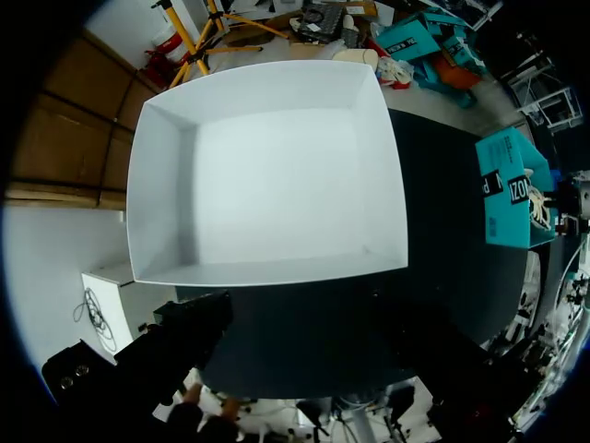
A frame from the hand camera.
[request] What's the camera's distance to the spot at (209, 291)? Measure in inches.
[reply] about 13.5 inches
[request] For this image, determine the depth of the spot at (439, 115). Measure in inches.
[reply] about 44.2 inches
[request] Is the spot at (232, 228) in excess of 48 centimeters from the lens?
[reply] no
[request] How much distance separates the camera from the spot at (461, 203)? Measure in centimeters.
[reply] about 34.9 centimeters
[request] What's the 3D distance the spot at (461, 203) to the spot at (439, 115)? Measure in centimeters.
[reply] about 140.1 centimeters
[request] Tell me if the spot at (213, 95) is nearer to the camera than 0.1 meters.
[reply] no
